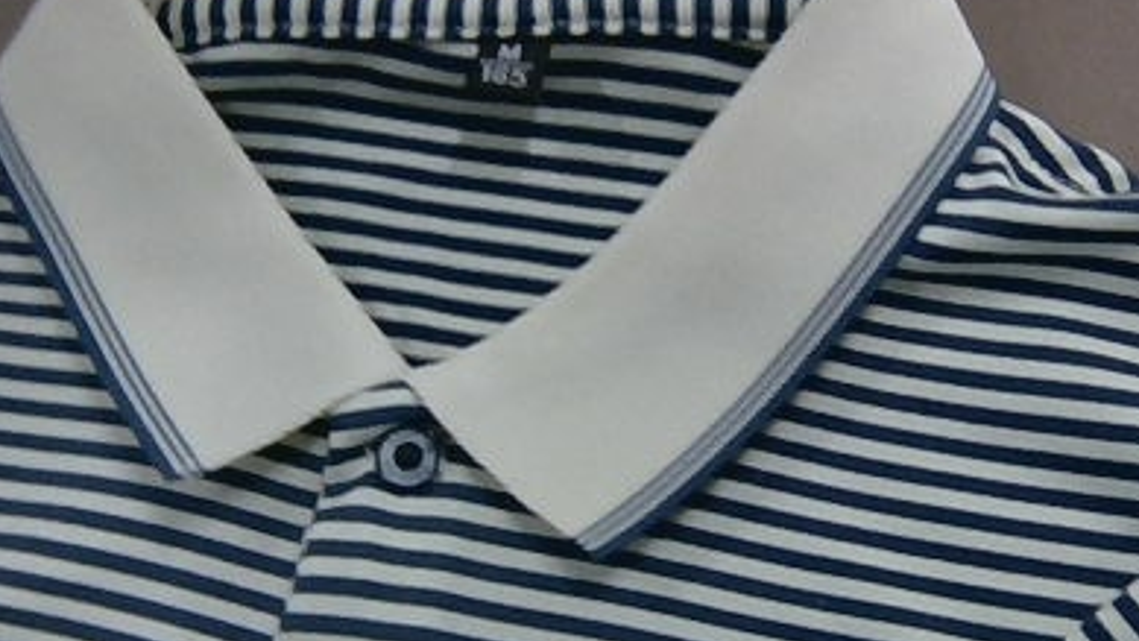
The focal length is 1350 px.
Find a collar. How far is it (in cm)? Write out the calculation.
Location: (604, 396)
Opposite edges: (39, 240), (920, 218)
Size in the image = √((920 − 39)² + (240 − 218)²) = 881 px
Actual size ≈ 16.1 cm
Distance from the camera = focal length × actual size / size in the image = 1350 × 16.1 / 881 = 24.7 cm
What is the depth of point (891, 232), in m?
0.237
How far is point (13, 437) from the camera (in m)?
0.247
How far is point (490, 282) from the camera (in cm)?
25.1
